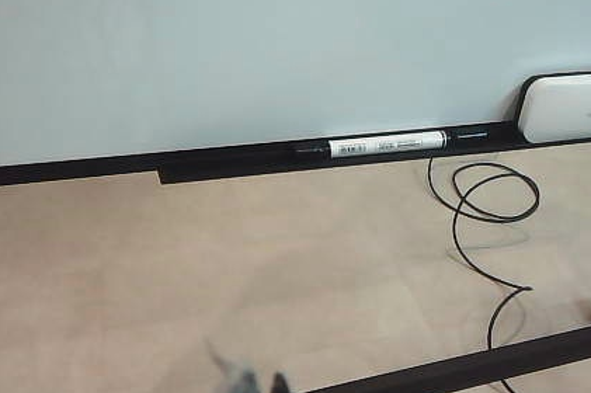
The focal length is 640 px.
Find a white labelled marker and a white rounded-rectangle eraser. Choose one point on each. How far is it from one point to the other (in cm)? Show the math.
White labelled marker: at (388, 143), depth ≈ 54.3 cm
White rounded-rectangle eraser: at (586, 104), depth ≈ 56.7 cm
Gap across the image ≈ 18.1 cm
Depth gap = 56.7 − 54.3 = 2.4 cm
Straight-line distance = √(gap across the image² + depth gap²) = √(18.1² + 2.4²) = 18.3 cm
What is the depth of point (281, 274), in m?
1.35
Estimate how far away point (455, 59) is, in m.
0.54
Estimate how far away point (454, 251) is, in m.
1.46
